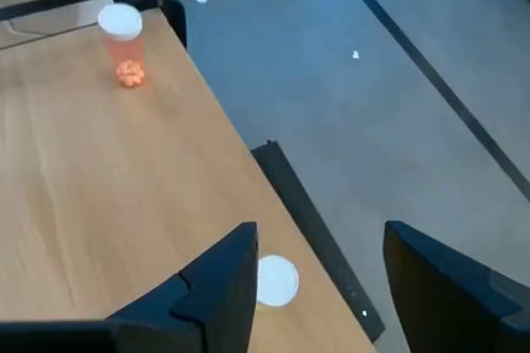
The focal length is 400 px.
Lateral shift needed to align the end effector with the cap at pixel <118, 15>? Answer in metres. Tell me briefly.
Estimate: 0.122m to the left.
